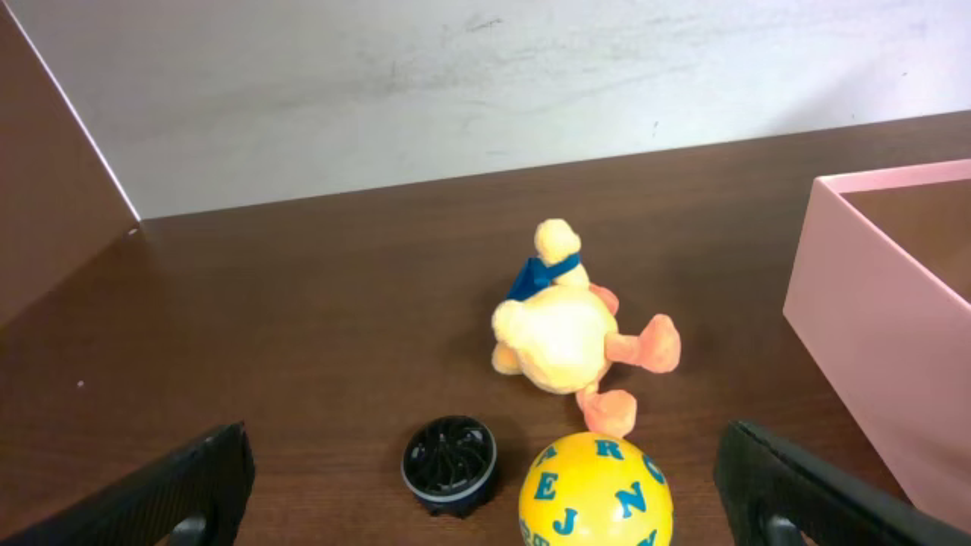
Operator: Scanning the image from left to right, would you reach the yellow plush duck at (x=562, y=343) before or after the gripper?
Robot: after
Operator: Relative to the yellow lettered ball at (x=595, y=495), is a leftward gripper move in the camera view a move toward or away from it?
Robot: away from
